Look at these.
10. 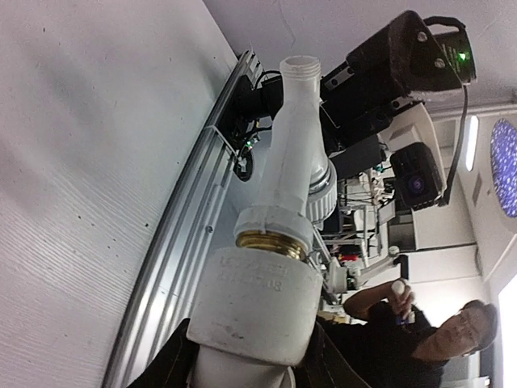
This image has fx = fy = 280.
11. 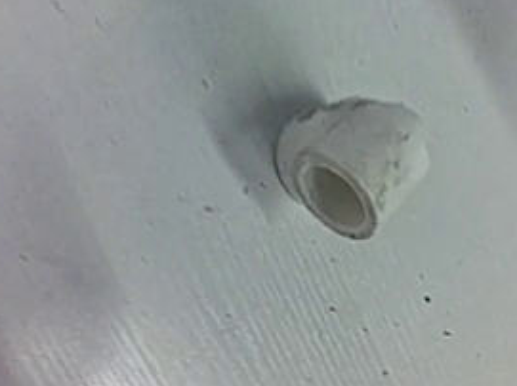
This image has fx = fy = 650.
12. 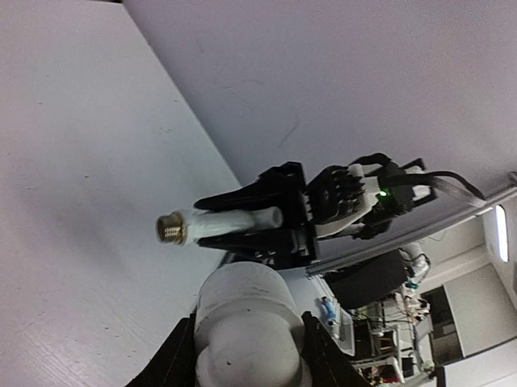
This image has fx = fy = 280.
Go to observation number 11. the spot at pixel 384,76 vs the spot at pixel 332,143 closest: The spot at pixel 332,143
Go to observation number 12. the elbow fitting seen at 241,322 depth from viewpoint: 7.3 centimeters
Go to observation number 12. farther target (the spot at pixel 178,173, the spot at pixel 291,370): The spot at pixel 178,173
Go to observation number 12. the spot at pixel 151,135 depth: 53.4 centimeters
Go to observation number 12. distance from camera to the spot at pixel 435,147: 58.8 centimeters
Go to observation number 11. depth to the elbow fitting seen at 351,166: 18.6 centimeters
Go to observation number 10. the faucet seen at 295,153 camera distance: 10.0 centimeters
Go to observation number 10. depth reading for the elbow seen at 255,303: 6.6 centimeters
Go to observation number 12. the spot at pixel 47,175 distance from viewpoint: 31.1 centimeters
